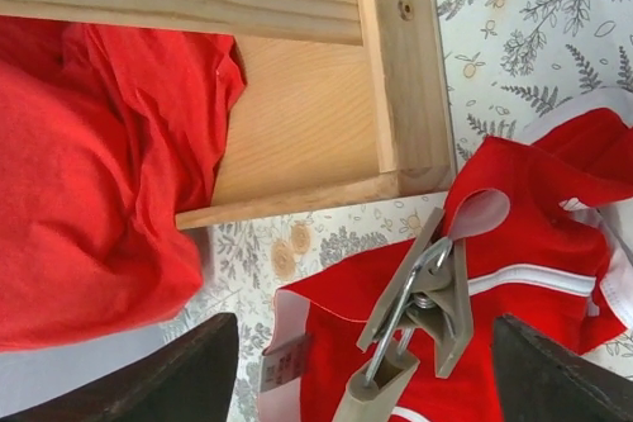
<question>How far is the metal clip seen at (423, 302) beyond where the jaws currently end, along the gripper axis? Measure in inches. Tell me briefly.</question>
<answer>Roughly 0.3 inches ahead of the tips.</answer>
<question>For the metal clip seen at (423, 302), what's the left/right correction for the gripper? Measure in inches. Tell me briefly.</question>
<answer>About 0.7 inches to the right.</answer>
